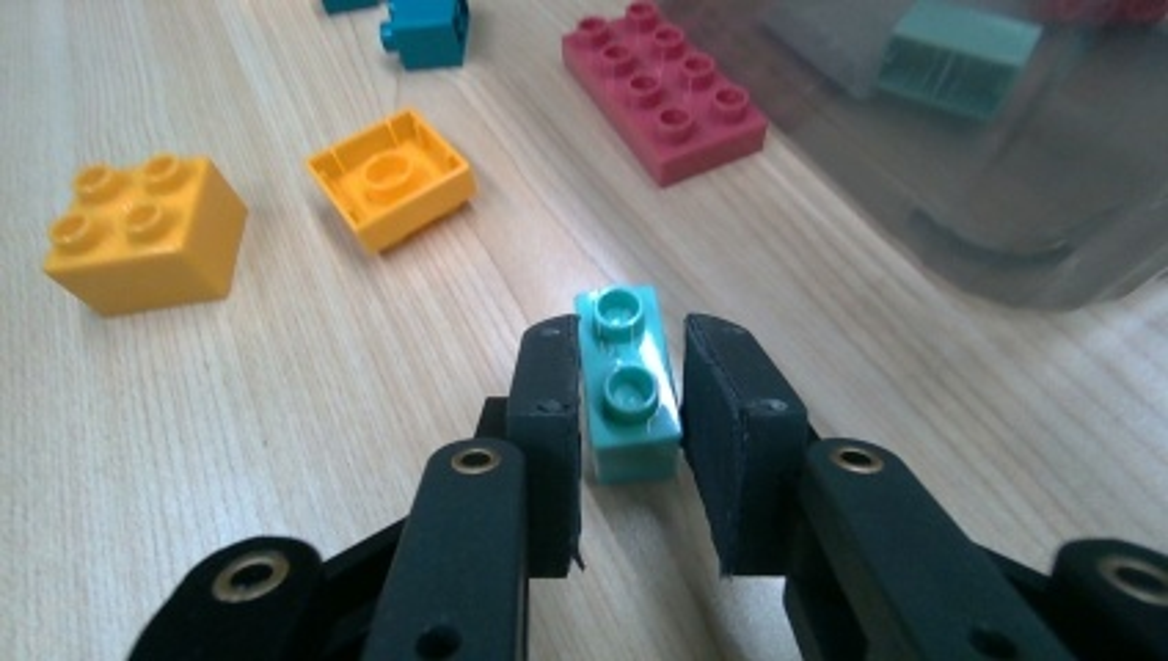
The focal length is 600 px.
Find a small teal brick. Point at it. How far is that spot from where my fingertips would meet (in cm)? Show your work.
Where the fingertips would meet: pixel (629, 376), depth ≈ 11.2 cm
Small teal brick: pixel (634, 422), depth ≈ 8.8 cm
Ahead = object depth − fingertip depth = 8.8 − 11.2 = -2.4 cm
Right of the fingertips ≈ -0.1 cm
Down from the fingertips ≈ 0.5 cm
Total distance = √(ahead² + right² + down²) = √((-2.4)² + (-0.1)² + 0.5²) = 2.5 cm
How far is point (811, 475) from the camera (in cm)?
6.8
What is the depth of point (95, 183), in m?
0.14
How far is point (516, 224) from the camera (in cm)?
15.2
